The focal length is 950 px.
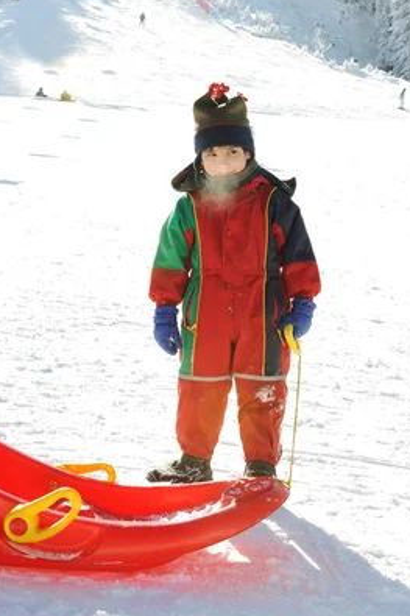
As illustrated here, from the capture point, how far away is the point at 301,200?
11493mm

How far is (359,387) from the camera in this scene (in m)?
4.85

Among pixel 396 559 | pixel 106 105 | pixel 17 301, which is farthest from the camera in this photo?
pixel 106 105

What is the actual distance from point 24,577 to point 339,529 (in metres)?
1.09

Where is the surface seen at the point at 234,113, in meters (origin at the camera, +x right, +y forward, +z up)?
(0.10, 3.12, 0.64)

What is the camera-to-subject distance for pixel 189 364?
3.15 metres

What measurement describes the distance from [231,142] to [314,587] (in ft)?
4.60

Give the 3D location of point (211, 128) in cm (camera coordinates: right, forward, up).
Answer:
(2, 312, 59)

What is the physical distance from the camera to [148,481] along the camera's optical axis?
333 centimetres

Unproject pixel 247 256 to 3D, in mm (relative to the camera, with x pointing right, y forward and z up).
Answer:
(135, 3068, 165)

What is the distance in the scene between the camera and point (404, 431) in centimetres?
425

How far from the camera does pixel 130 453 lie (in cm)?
371

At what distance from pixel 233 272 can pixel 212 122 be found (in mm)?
500

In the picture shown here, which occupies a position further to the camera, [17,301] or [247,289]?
[17,301]

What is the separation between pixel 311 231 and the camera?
31.3 ft

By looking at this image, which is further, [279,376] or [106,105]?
[106,105]

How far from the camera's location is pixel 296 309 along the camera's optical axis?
310 centimetres

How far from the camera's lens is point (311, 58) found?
1715 inches

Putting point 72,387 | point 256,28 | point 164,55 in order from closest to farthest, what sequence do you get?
point 72,387, point 164,55, point 256,28

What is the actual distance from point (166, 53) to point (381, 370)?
33921 mm

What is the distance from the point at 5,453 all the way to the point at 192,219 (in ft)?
3.15

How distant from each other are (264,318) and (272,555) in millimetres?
742
